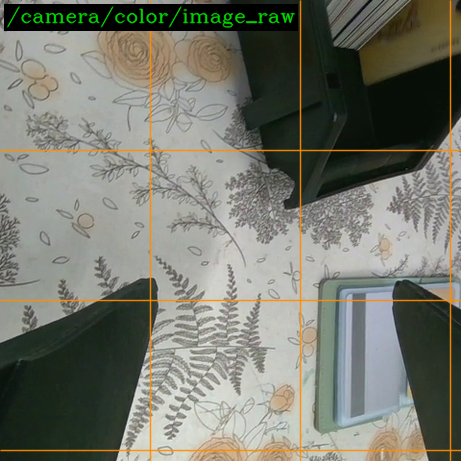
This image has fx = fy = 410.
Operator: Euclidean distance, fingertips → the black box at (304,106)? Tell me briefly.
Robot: Looks like 9.9 centimetres.
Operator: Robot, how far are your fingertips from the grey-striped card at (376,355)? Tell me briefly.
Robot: 17.8 centimetres, roughly.
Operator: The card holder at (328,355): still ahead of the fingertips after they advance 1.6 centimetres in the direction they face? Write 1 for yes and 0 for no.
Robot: 1
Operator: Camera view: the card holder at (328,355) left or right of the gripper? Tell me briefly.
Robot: Right, I think.
